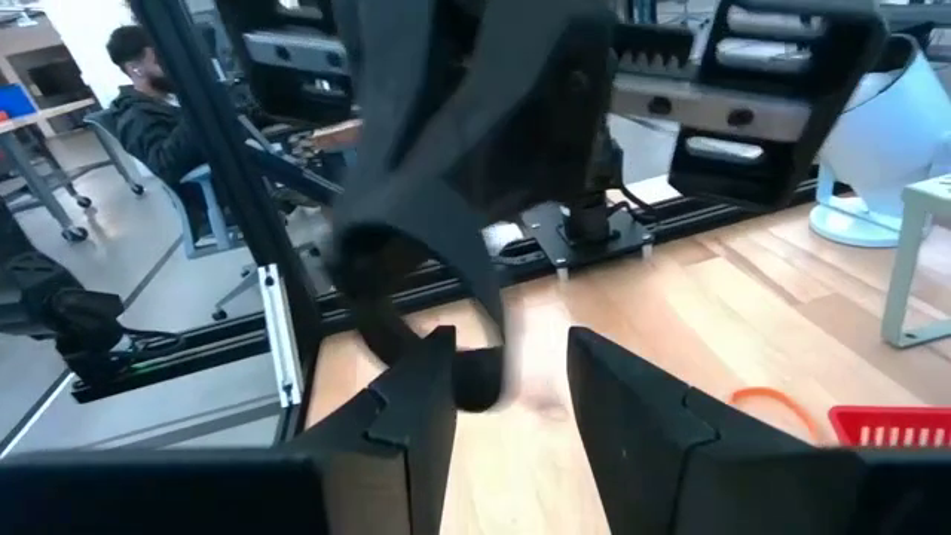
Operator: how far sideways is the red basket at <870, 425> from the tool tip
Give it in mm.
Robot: 224 millimetres right.
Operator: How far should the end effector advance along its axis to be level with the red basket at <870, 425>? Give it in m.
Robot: Still 0.136 metres.
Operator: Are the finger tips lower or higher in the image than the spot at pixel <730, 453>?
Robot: In the image, the finger tips appear higher than the spot at pixel <730, 453>.
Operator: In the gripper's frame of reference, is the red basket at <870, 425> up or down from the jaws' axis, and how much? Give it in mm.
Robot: It's 133 millimetres down.
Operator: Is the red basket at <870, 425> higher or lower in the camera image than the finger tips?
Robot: In the camera image, the red basket at <870, 425> appears lower than the finger tips.
